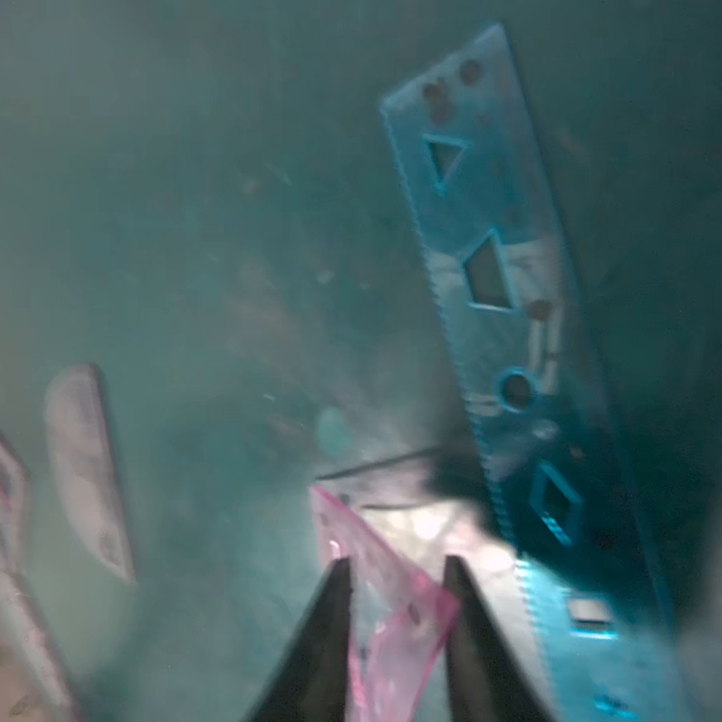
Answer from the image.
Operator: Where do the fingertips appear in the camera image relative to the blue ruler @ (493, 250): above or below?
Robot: below
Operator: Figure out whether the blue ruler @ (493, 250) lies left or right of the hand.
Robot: right
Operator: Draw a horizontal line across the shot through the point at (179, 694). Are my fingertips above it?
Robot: yes
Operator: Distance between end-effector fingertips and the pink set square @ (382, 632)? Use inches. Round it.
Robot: 2
